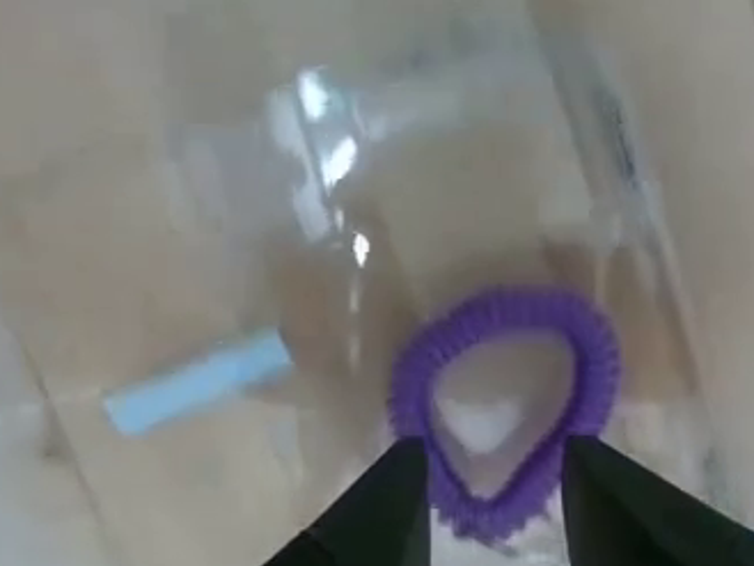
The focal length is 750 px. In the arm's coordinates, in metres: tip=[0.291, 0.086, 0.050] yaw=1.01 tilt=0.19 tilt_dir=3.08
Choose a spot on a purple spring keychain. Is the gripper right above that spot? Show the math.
Purple spring keychain: pixel (507, 411)
Spot straight below the gripper: (511, 377)
Error right in the image ≈ -0.001 m
Error up in the image ≈ -0.008 m
Image right, in the arm's axes = (cos(yaw), sin(yaw)) = (cos(1.01), sin(1.01)) = (0.532, 0.847)
Image up, in the arm's axes = (-sin(yaw), cos(yaw)) = (-0.847, 0.532)
Move = error right × image right + error up × image up = -0.001 × (0.532, 0.847) + (-0.008) × (-0.847, 0.532) = (0.006, -0.005) m
Target = tip + move = (0.291, 0.086) + (0.006, -0.005) = (0.297, 0.081) m
Distance to move = √(0.006² + (-0.005)²) = 0.008 m
Lined up (within 0.02 m)? 0.008 < 0.02, so yes
